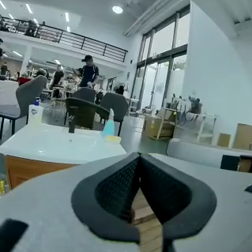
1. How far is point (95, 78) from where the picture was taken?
2.66 meters
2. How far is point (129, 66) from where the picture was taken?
5.78 meters
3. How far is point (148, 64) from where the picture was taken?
4.64 meters
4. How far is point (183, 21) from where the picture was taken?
2.82 meters
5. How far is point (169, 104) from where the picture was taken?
2.30 meters
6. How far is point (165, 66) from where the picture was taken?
3.71 meters
